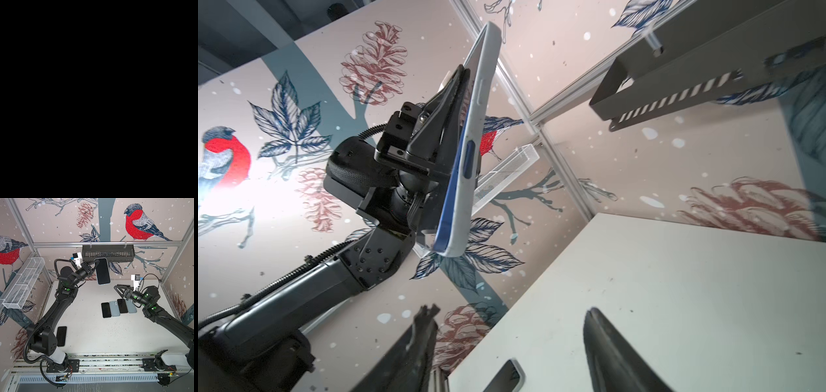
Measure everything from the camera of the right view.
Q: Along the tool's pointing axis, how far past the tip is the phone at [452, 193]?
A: 5.1 centimetres.
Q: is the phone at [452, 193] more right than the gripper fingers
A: No.
